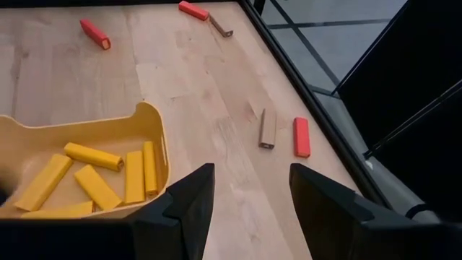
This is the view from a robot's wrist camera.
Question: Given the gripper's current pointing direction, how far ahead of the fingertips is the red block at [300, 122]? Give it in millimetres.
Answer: 304

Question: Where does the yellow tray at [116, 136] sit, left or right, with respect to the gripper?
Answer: left

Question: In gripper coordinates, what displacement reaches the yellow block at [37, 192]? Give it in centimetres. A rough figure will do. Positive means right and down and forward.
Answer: [-25, 11, 14]

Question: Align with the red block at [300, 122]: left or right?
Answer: right

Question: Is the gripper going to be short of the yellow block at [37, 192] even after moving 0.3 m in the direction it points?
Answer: no

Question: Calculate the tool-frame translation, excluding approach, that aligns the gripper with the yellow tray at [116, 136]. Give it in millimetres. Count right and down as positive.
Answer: [-181, 71]

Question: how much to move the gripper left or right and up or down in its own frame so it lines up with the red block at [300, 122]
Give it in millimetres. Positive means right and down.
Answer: [112, 78]

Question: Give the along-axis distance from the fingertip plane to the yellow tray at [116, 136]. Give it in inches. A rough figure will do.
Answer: 9

